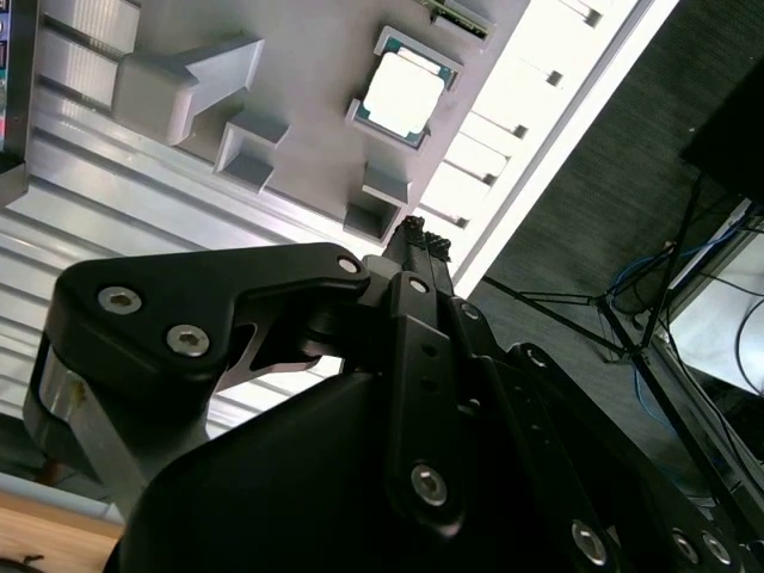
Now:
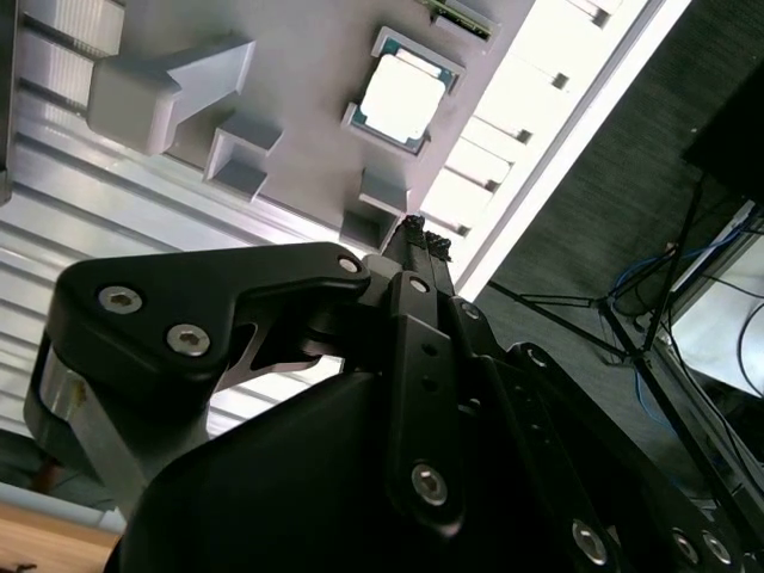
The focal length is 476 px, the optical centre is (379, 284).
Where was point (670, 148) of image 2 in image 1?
[668, 147]
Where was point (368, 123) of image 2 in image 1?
[371, 118]
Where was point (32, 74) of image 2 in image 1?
[51, 71]
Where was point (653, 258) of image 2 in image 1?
[651, 256]
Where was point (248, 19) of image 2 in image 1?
[257, 19]
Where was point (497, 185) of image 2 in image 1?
[494, 179]
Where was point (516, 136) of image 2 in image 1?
[512, 131]
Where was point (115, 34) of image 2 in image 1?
[130, 33]
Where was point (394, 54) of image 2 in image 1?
[396, 52]
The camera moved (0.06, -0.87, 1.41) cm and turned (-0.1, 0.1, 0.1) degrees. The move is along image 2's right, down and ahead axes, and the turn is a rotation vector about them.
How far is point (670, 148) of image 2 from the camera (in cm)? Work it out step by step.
In image 1: (668, 147)
Lens distortion: small
With the camera's turn undone = (668, 147) rotated by (0.1, -0.1, -0.1) degrees = (667, 146)
Shift in x = 667 - 670 = -3 px, too small to triangulate
Depth by eye ≈ 115.1 cm
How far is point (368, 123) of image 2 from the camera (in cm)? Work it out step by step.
In image 1: (371, 118)
Lens distortion: small
With the camera's turn undone = (371, 118) rotated by (0.1, -0.1, -0.1) degrees = (370, 117)
Shift in y = 117 - 123 = -6 px, too small to triangulate
Depth by eye ≈ 29.9 cm
